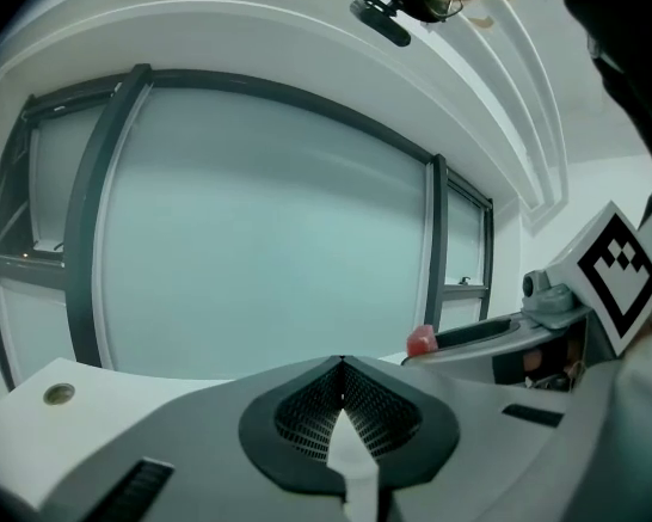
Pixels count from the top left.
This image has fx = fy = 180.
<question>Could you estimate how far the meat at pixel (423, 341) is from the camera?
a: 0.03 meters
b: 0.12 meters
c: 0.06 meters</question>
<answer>b</answer>
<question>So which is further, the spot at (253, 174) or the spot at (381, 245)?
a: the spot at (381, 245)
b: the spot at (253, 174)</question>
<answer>a</answer>
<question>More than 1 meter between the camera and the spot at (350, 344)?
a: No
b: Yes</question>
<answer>a</answer>
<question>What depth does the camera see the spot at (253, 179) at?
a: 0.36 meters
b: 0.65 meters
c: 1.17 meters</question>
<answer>b</answer>
